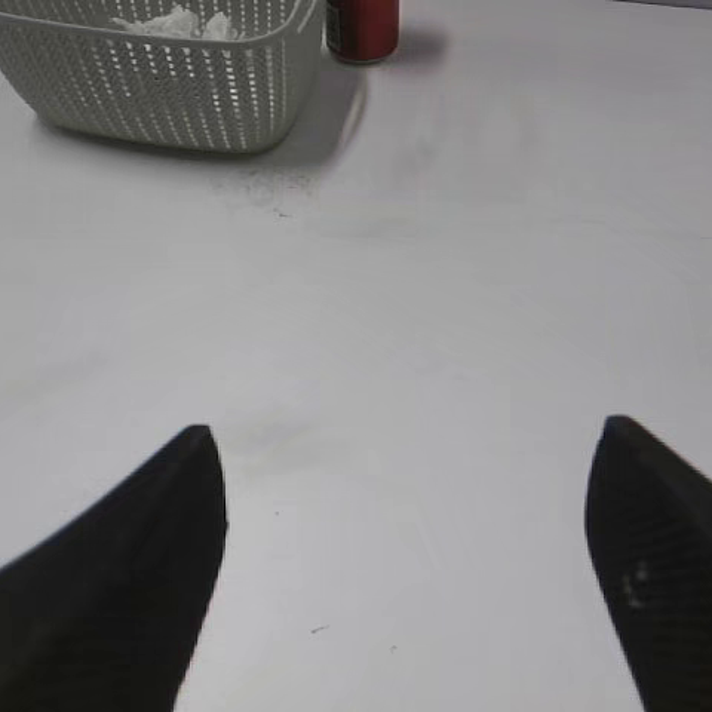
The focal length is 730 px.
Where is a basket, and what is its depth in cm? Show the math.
Pixel: (150, 70)
Endpoints: (6, 77), (313, 77)
Size in pixels = 313 − 6 = 307 px
Real size ≈ 18.2 cm
Depth = focal length × real size / size in pixels = 730 × 18.2 / 307 = 43.3 cm
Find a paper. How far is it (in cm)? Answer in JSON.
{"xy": [171, 22], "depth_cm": 52.0}
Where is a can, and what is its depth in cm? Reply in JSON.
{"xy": [364, 28], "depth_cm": 49.2}
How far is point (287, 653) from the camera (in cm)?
29.1
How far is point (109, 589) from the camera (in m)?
0.077
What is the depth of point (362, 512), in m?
0.325
